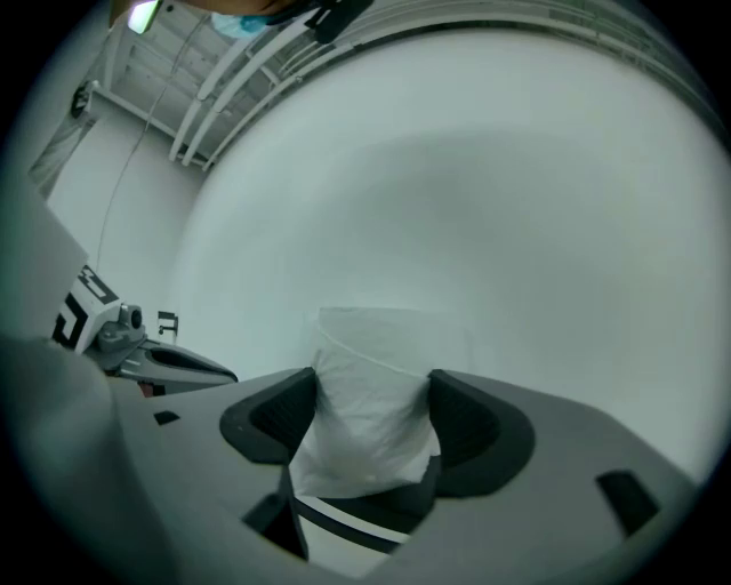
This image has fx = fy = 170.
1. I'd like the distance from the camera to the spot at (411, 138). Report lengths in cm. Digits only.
19.9
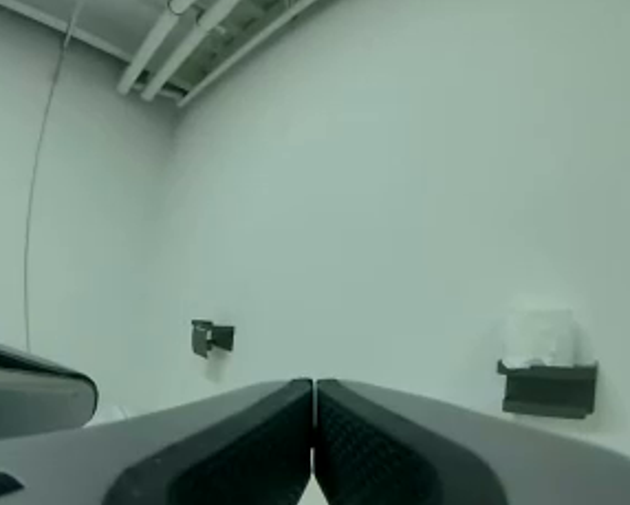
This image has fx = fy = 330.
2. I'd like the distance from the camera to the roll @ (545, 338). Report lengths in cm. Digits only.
52.2
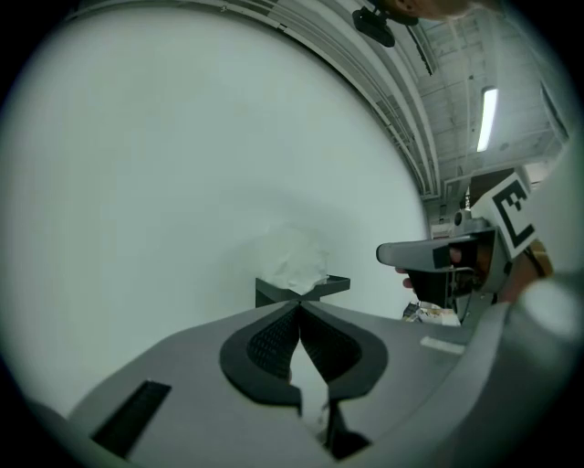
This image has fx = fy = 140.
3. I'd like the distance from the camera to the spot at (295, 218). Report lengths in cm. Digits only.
31.9
